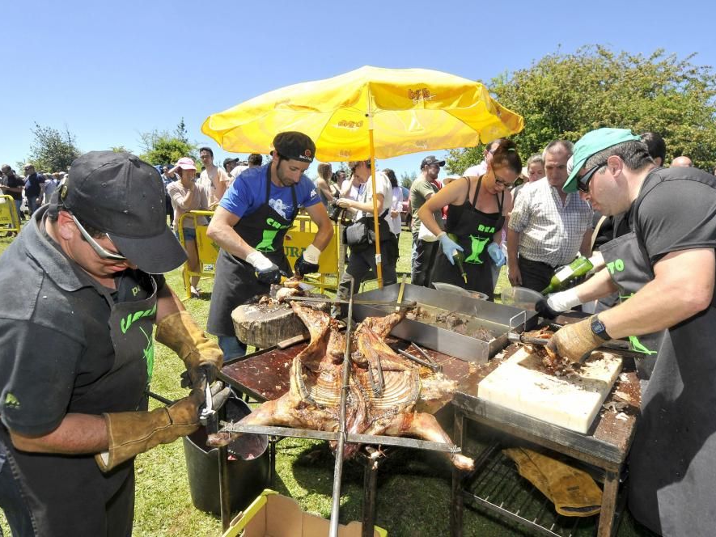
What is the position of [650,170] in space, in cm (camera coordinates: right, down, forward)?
(146, -49, 207)

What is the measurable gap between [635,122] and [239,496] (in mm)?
28468

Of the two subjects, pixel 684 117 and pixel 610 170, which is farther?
pixel 684 117

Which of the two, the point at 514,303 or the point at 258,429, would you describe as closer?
the point at 258,429

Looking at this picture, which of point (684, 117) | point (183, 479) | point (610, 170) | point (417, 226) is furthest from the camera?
point (684, 117)

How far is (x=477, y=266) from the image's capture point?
4634 mm

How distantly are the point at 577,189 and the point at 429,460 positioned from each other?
255 centimetres

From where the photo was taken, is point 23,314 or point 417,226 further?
point 417,226

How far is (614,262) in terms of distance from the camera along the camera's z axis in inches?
99.7

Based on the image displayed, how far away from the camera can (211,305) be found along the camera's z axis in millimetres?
3845

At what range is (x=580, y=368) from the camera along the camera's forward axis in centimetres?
231

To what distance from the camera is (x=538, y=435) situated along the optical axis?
1.96 m

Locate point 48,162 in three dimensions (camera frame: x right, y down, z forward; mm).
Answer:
(-37011, -12664, 50630)

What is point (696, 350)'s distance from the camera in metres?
1.91

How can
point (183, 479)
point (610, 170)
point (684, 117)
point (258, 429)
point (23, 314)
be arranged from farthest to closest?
point (684, 117)
point (183, 479)
point (610, 170)
point (258, 429)
point (23, 314)

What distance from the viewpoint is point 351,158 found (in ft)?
19.7

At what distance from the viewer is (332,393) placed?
7.57 ft

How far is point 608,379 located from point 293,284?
2.36 meters

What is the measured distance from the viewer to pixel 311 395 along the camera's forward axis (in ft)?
7.43

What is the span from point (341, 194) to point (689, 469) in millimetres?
7042

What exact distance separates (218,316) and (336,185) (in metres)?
8.98

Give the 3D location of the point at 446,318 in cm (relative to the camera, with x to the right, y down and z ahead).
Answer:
(70, 39, 327)

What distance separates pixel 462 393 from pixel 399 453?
5.92 feet
